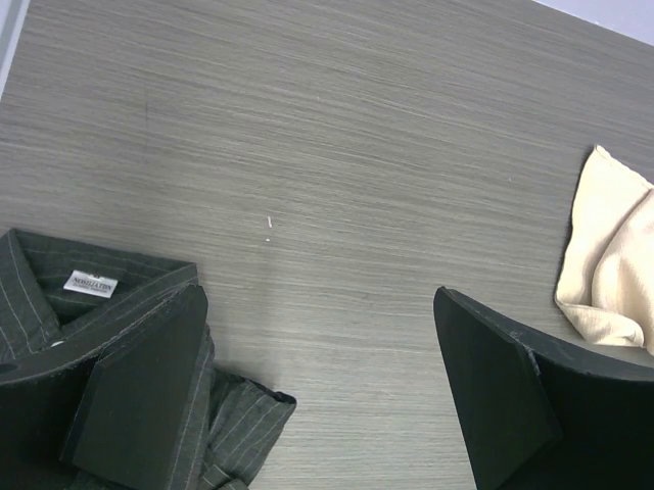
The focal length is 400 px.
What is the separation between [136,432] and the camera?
0.094 meters

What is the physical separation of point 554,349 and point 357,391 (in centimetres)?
32.4

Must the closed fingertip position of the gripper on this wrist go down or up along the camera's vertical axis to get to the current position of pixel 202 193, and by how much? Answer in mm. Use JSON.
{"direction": "up", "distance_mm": 69}

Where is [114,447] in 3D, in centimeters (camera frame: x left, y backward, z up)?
(4.5, -8.5, -4.3)

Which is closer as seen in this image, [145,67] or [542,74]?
[145,67]

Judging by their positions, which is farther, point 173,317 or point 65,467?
point 173,317

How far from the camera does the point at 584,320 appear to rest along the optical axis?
1.461 feet

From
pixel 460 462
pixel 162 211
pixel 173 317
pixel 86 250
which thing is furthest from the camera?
pixel 460 462

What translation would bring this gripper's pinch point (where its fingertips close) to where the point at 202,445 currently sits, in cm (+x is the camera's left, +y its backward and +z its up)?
(8.6, -13.5, -12.4)

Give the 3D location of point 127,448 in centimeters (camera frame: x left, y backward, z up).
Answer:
(4.6, -9.0, -4.6)

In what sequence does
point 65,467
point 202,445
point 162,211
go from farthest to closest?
point 162,211, point 202,445, point 65,467

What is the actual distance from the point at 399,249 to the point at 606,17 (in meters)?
0.468

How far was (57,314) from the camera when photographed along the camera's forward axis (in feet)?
0.972

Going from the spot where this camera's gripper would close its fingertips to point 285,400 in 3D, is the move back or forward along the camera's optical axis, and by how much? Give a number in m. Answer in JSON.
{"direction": "forward", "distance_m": 0.162}

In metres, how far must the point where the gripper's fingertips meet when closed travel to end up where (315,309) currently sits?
0.242

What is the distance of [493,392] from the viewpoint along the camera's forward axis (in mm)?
98

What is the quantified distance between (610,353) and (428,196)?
11.56 inches

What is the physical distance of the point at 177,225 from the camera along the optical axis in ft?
1.196

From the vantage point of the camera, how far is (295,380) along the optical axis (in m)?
0.372

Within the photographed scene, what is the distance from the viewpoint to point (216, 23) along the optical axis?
406mm

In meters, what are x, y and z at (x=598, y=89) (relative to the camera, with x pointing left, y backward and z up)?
(-0.370, -0.543, 0.217)

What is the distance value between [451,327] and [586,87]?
22.31 inches

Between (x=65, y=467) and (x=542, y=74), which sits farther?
(x=542, y=74)

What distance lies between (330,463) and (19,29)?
1.585 ft

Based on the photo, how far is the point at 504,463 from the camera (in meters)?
0.092

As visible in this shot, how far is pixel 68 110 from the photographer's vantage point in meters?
0.354

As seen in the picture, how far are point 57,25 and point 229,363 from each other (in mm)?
347
